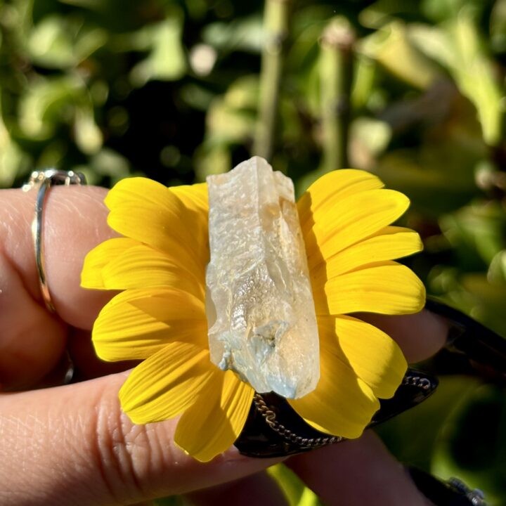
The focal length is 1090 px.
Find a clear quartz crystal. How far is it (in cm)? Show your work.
Location: (261, 283)
Edge pixels: (244, 163), (277, 393)
Size in pixels = √((277 - 244)² + (393 - 163)²) = 232 px
True size ≈ 3.3 cm
Distance = focal length × true size / size in pixels = 1090 × 3.3 / 232 = 15.5 cm
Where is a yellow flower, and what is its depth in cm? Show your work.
Location: (180, 310)
Edge pixels: (96, 321), (422, 290)
Size in pixels = √((422 - 96)² + (321 - 290)²) = 327 px
True size ≈ 4.7 cm
Distance = focal length × true size / size in pixels = 1090 × 4.7 / 327 = 15.7 cm
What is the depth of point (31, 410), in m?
0.171
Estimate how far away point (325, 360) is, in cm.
15.6
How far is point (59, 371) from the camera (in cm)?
20.8
